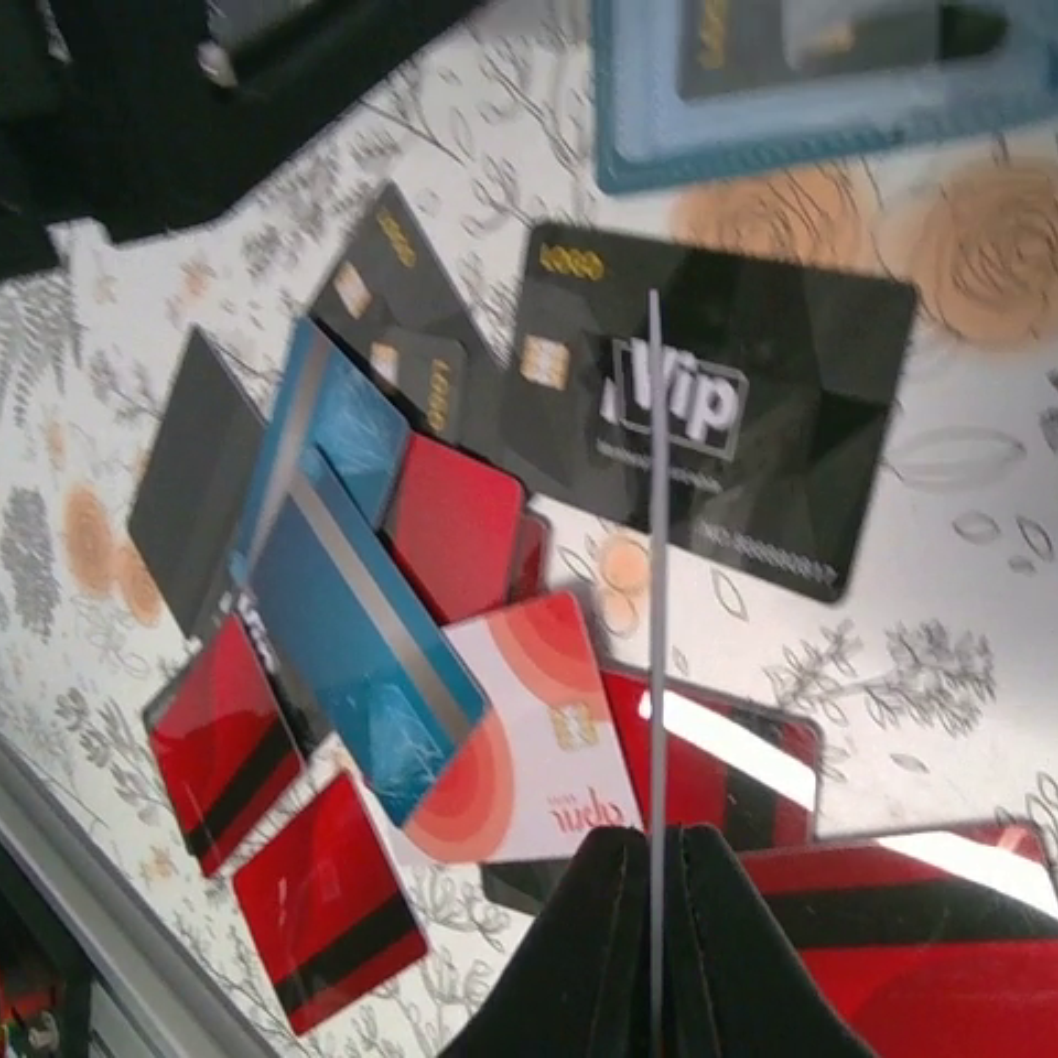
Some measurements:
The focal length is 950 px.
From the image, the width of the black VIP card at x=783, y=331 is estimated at five centimetres.
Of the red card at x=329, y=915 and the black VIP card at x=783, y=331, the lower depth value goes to the black VIP card.
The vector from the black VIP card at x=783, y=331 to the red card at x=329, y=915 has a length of twenty-one centimetres.
